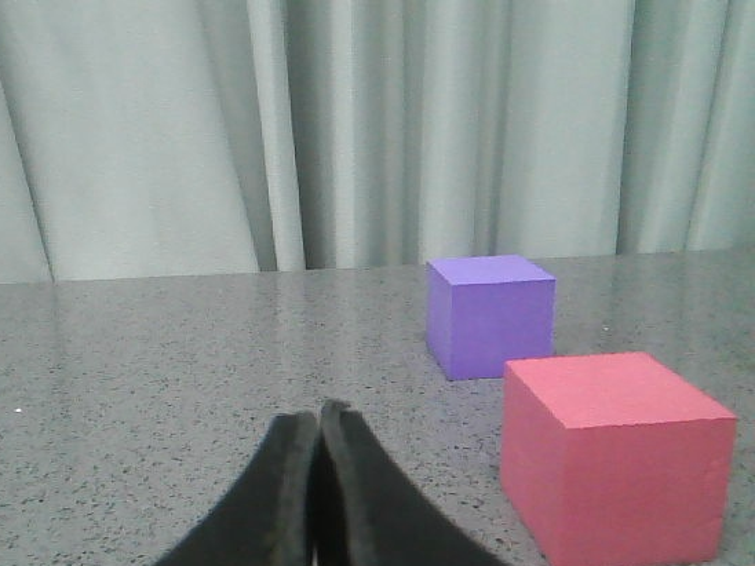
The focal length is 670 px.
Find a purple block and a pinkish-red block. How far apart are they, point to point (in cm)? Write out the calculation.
Purple block: at (489, 303), depth ≈ 38.8 cm
Pinkish-red block: at (615, 448), depth ≈ 22.9 cm
Difference in the image plane ≈ 4.8 cm
Depth difference = 38.8 - 22.9 = 15.9 cm
Total distance = √(difference in the image plane² + depth difference²) = √(4.8² + 15.9²) = 16.6 cm
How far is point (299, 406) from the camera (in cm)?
37.7
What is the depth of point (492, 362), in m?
0.400
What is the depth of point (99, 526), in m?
0.280
